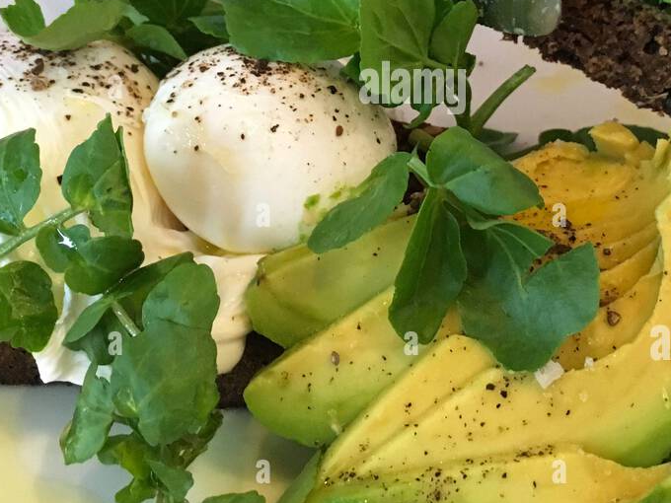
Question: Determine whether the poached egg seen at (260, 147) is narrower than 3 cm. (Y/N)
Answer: N

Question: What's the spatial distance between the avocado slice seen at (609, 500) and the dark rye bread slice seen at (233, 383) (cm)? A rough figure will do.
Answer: 8

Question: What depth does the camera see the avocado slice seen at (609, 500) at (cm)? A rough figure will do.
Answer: 32

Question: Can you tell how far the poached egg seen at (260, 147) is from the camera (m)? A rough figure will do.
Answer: 0.35

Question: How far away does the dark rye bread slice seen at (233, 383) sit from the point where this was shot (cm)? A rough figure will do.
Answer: 36

